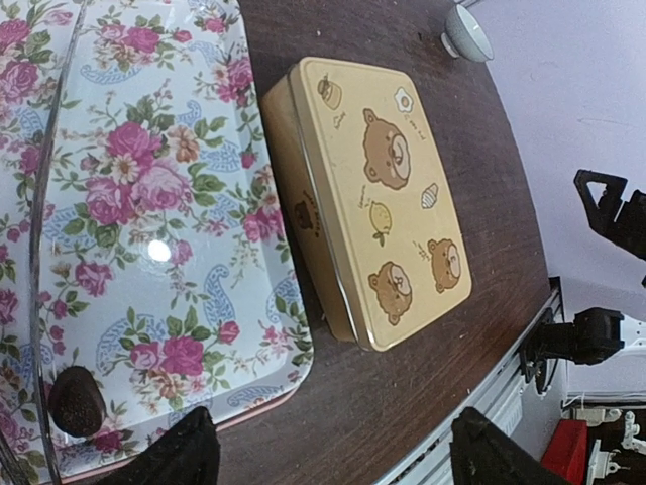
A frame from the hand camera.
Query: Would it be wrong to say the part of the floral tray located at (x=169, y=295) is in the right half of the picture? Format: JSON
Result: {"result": "yes"}
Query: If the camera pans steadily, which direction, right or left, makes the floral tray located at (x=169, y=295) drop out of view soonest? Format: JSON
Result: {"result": "right"}
